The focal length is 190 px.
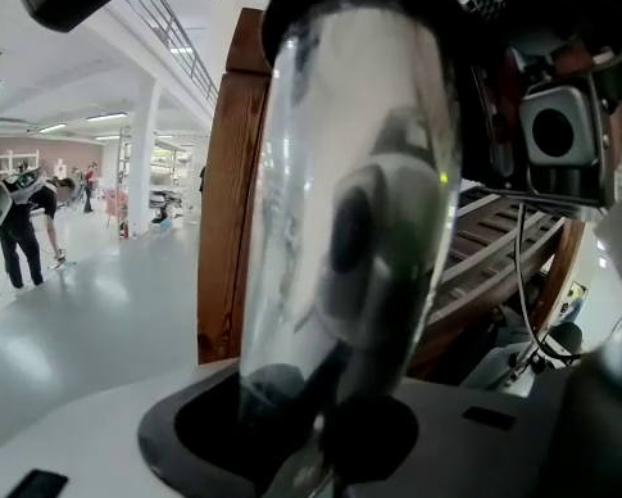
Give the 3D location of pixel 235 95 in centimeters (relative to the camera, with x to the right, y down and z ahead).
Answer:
(-11.4, -26.1, 26.1)

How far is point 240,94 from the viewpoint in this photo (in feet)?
0.860

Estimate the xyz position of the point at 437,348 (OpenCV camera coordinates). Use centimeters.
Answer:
(63.3, 46.2, 81.4)

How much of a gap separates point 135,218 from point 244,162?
10.157 ft

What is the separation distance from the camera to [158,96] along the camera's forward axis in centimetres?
187.3

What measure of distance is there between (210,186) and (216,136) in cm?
8.6

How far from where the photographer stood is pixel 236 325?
1.254 ft

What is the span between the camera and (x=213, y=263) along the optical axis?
331 millimetres

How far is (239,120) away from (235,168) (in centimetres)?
8.4

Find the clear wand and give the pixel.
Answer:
(363,189)

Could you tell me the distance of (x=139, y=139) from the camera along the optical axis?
73.18 inches

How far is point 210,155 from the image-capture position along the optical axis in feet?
0.917

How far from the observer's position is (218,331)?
0.375 metres

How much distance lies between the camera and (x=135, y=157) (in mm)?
1908

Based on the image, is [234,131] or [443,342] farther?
[443,342]

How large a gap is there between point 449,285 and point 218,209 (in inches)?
26.83
